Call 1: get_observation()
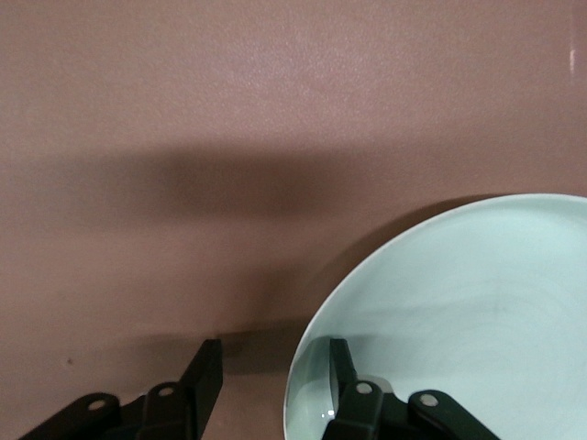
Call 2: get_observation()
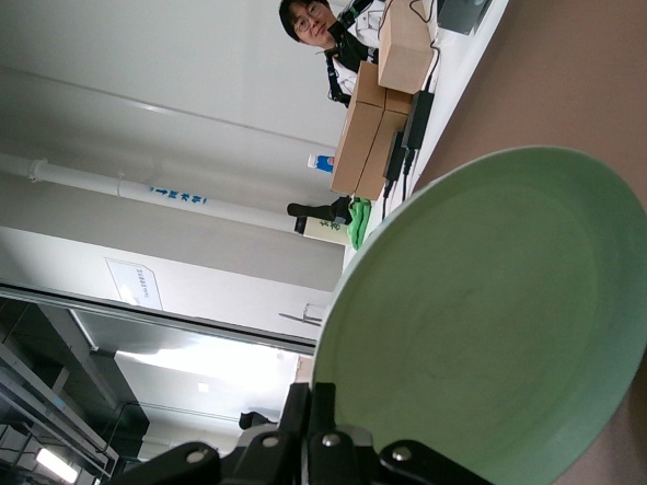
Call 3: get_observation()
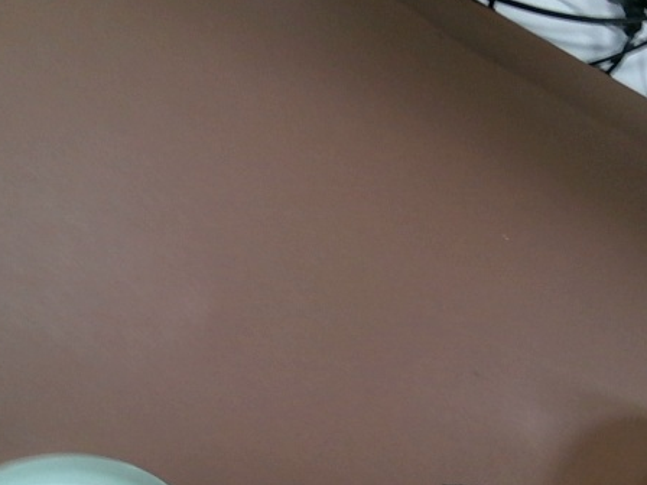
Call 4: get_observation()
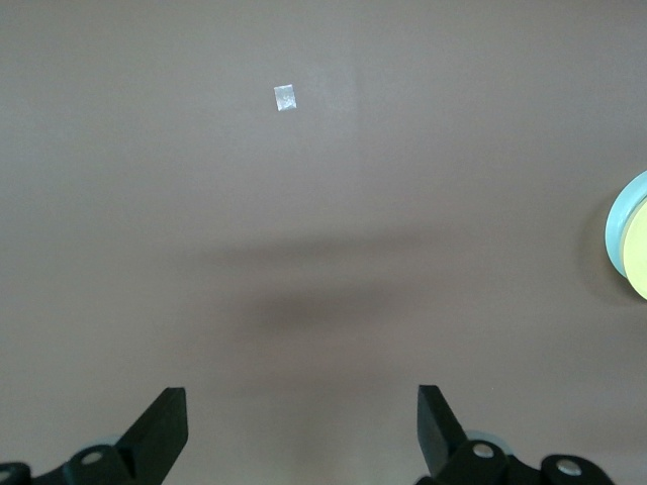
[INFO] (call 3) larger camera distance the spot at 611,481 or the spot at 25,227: spot at 611,481
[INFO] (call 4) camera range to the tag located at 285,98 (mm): 505
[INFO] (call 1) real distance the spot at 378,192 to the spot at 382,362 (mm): 74
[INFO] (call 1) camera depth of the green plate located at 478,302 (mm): 148
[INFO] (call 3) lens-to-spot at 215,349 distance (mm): 328
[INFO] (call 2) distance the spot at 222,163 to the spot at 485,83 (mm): 2722
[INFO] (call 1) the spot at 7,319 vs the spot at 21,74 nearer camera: spot at 21,74
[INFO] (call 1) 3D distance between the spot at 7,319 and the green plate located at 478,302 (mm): 198
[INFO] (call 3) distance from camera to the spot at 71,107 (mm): 338
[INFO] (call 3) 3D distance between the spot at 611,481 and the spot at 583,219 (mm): 189
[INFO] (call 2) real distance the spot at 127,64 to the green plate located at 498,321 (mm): 3026
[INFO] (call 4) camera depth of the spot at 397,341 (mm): 579
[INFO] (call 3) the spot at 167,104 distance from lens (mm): 355
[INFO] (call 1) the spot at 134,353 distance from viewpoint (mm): 155
